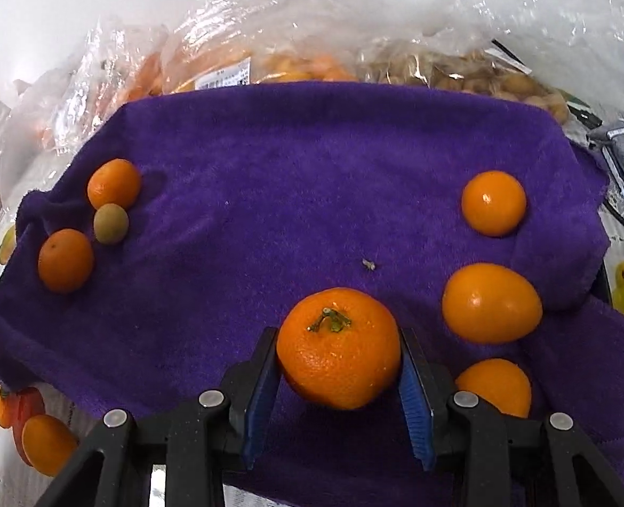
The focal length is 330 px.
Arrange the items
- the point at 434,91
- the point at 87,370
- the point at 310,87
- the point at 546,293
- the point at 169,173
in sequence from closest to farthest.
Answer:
the point at 546,293 → the point at 87,370 → the point at 434,91 → the point at 310,87 → the point at 169,173

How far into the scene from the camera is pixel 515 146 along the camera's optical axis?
0.157 meters

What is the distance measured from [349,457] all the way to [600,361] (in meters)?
0.101

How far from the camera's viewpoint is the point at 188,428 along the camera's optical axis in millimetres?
66

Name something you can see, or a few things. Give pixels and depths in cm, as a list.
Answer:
- stemmed mandarin (338, 346): 9.3 cm

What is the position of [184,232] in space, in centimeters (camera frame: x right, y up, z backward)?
(-7.3, 1.2, -17.7)

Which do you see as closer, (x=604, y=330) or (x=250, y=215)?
(x=604, y=330)

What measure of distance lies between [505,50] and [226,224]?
239 mm

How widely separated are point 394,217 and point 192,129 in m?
0.162

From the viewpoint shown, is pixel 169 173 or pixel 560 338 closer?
pixel 560 338

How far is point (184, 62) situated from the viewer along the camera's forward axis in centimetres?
23.3

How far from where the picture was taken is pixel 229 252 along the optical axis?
16.4 centimetres

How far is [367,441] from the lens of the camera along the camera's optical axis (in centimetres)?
10.7

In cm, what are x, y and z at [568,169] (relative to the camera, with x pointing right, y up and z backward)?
(12.9, 4.3, -12.5)

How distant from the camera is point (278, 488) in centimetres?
10.0

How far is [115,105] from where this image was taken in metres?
0.246

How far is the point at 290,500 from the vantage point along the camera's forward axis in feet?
0.318

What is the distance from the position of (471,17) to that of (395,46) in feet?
0.201
